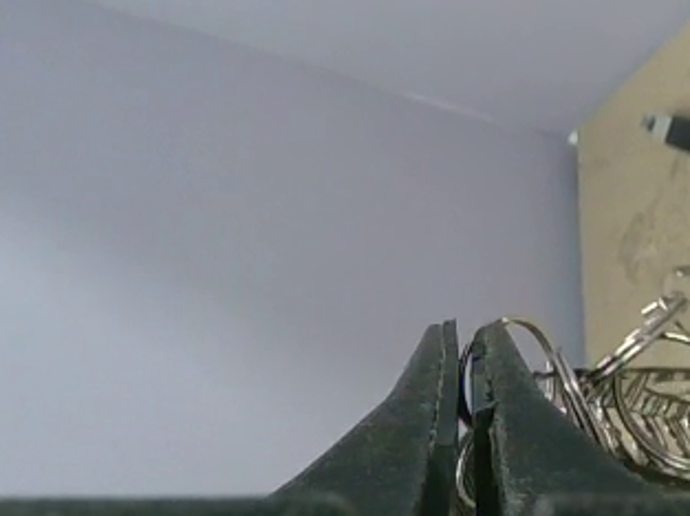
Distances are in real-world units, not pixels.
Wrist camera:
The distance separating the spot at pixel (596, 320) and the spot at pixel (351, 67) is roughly 37.7 centimeters.
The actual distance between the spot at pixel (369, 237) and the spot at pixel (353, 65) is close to 19.3 centimeters.
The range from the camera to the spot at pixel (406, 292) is 88.3 centimeters.
